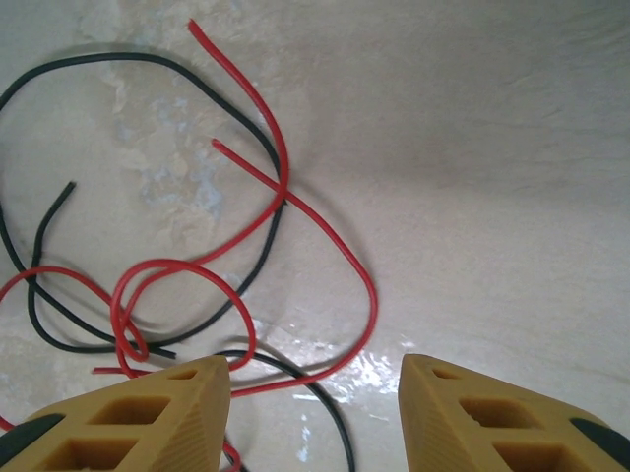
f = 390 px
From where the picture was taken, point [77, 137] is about 18.8 cm away.
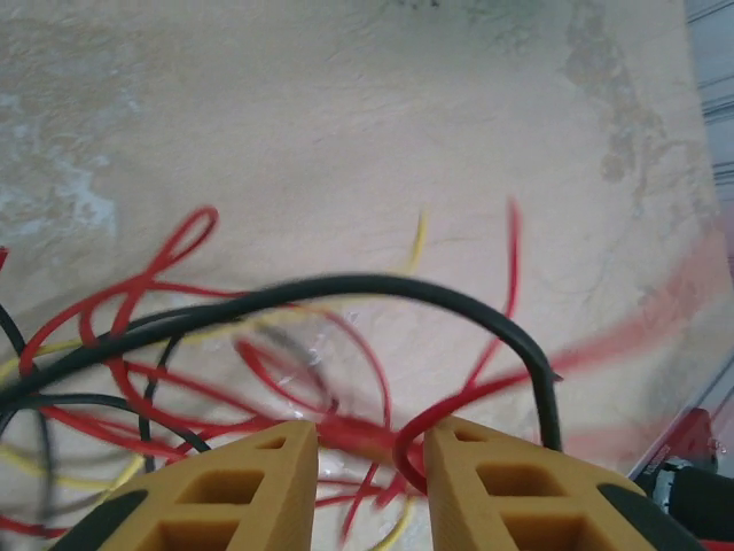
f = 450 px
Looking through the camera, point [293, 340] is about 20.4 cm away.
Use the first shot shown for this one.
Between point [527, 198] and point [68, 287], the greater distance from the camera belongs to point [68, 287].
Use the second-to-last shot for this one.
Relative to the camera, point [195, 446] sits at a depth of 7.1 cm.
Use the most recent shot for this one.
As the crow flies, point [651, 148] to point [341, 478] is 39.4 cm.
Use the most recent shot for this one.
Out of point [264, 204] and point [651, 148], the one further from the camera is point [651, 148].
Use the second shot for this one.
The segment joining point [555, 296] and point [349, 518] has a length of 20.1 cm.
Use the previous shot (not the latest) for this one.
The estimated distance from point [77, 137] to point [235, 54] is 9.2 cm.
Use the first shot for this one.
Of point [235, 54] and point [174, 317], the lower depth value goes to point [235, 54].
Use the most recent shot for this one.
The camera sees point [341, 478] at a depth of 21.5 cm.
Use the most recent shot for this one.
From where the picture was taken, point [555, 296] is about 31.4 cm away.
